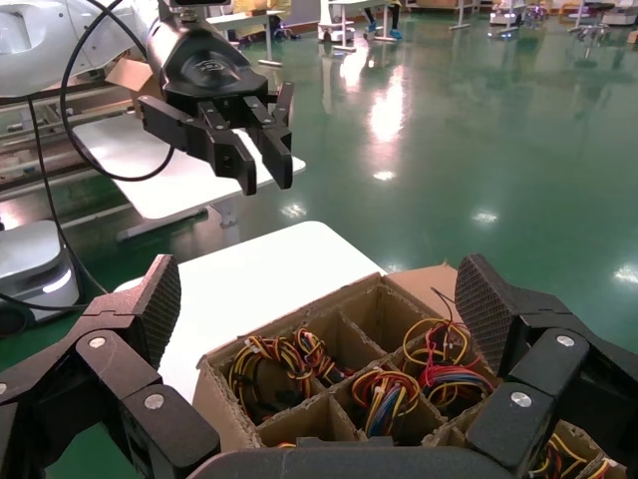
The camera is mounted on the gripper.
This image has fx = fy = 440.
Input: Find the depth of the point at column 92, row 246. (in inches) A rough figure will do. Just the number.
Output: 84
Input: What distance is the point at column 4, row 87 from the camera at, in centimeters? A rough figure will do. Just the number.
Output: 49
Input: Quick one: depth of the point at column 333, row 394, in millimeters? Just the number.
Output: 438
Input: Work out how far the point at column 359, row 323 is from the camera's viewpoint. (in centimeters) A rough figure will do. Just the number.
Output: 57
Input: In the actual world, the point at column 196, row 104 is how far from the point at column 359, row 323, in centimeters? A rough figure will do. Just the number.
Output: 36
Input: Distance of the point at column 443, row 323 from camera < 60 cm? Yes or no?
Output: Yes
